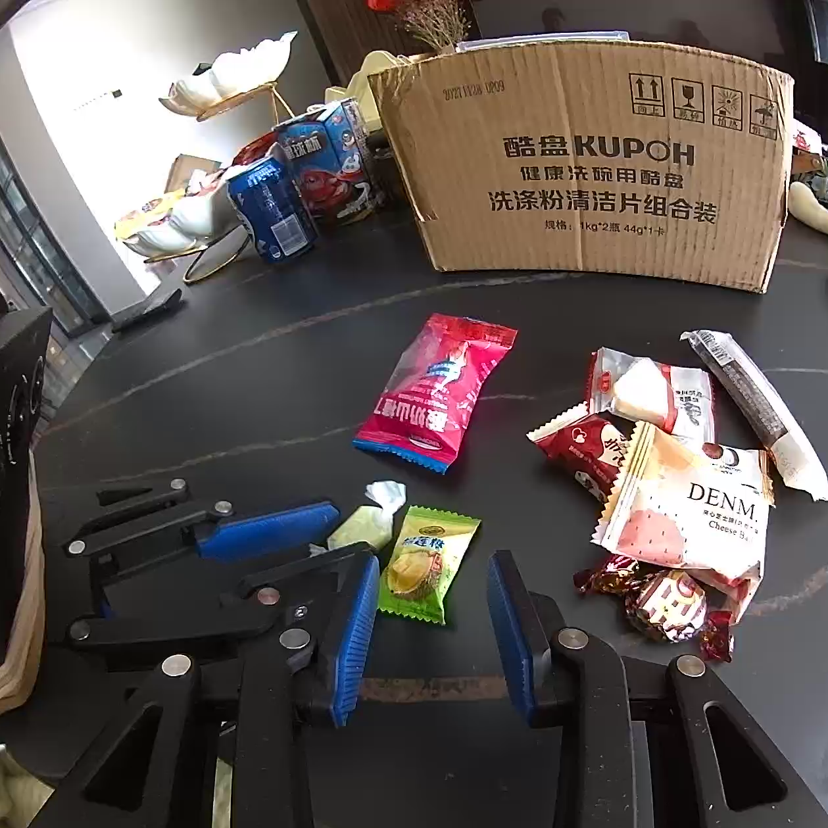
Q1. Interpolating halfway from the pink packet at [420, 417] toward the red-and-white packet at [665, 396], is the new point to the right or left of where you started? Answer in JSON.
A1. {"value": "right"}

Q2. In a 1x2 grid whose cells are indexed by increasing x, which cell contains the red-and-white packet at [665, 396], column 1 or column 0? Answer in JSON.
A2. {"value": "column 1"}

